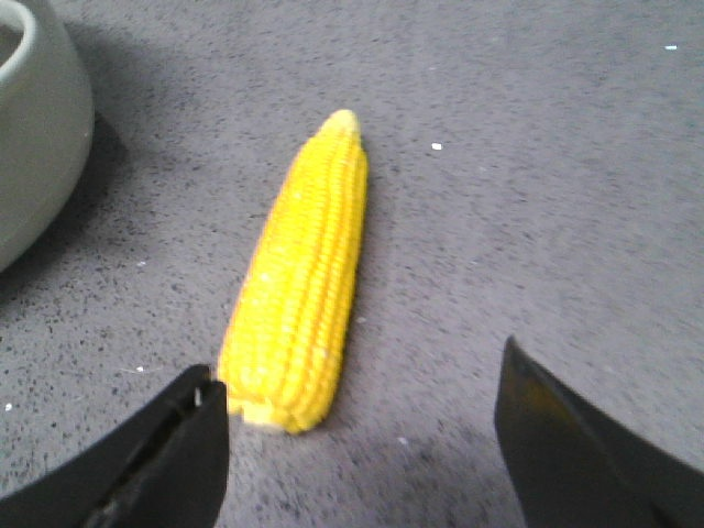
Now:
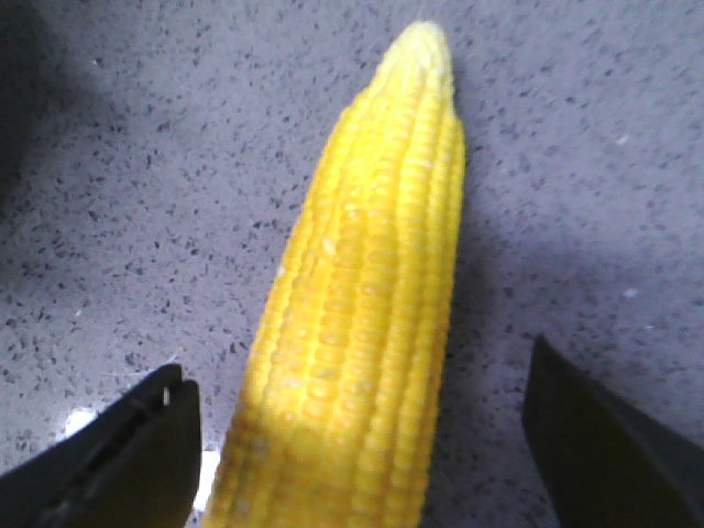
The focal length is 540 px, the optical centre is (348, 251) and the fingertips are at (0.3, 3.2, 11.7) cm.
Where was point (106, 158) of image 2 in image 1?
[161, 184]
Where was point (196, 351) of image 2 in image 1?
[216, 281]
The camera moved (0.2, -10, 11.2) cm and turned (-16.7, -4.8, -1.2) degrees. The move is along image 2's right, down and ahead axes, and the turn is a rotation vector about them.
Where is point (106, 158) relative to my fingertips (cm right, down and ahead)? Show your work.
Match in image 1: (161, 184)
Lens distortion: small
Without the rotation = (161, 184) rotated by (16.7, 4.8, 1.2) degrees = (201, 13)
Parallax in y = 13 - 158 = -145 px
Pixels from centre = 13 - 251 = -238 px
Depth = (focal length * move down - pixels from centre * move ahead) / parallax = (540 * (-10) - (-238) * 11.2) / (-145) = (-5400 - (-2665.6)) / (-145) = -2734.4 / (-145) = 18.9 cm
Right of the camera = (x - centre x) * depth / focal length = (106 - 348) * 18.9 / 540 = -8.5 cm
Down from the camera = (y - centre y) * depth / focal length = (158 - 251) * 18.9 / 540 = -3.3 cm
From the fingertips = (right, down, depth) - fingertips = (-8.5, -3.3, 18.9) - (0.3, 3.2, 11.7) = (-8.8, -6.5, 7.2) cm
Between the fingers? no
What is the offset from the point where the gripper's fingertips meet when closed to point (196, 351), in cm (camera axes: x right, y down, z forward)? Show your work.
Match in image 1: (216, 281)
Lens distortion: small
Without the rotation = (216, 281) rotated by (16.7, 4.8, 1.2) degrees = (262, 120)
Parallax in y = 120 - 351 = -231 px
Pixels from centre = 120 - 251 = -131 px
Depth = (focal length * move down - pixels from centre * move ahead) / parallax = (540 * (-10) - (-131) * 11.2) / (-231) = (-5400 - (-1467.2)) / (-231) = -3932.8 / (-231) = 17.0 cm
Right of the camera = (x - centre x) * depth / focal length = (196 - 348) * 17.0 / 540 = -4.8 cm
Down from the camera = (y - centre y) * depth / focal length = (351 - 251) * 17.0 / 540 = 3.1 cm
From the fingertips = (right, down, depth) - fingertips = (-4.8, 3.1, 17.0) - (0.3, 3.2, 11.7) = (-5.1, -0.1, 5.3) cm
Between the fingers? no
